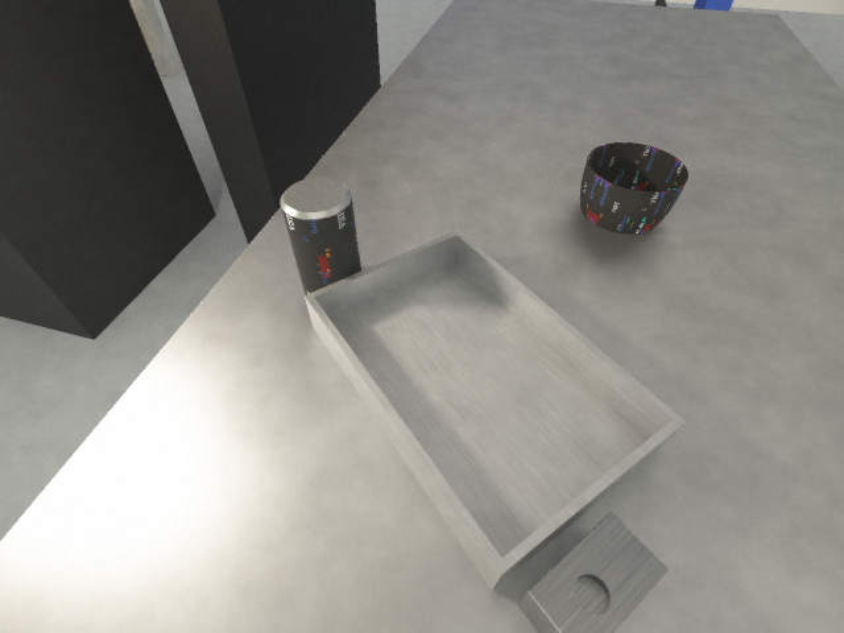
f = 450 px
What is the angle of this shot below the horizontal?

48 deg.

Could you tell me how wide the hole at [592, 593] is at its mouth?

2.2 centimeters.

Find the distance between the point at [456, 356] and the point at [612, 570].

21.4 centimeters.

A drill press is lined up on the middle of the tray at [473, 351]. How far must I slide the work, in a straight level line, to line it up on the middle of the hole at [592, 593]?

19.2 centimeters.

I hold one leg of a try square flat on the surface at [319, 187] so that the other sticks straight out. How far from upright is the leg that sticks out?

0 deg.

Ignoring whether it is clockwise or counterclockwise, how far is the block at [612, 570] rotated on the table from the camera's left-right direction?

36 deg.

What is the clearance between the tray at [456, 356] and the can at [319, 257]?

0.6 centimeters.

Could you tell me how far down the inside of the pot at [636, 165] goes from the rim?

6.3 centimeters.

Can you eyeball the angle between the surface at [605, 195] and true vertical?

2 deg.

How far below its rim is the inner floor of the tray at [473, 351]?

3.8 centimeters.

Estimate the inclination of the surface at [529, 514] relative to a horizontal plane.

0 deg.

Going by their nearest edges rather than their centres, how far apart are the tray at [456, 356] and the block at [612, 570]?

1.2 centimeters.

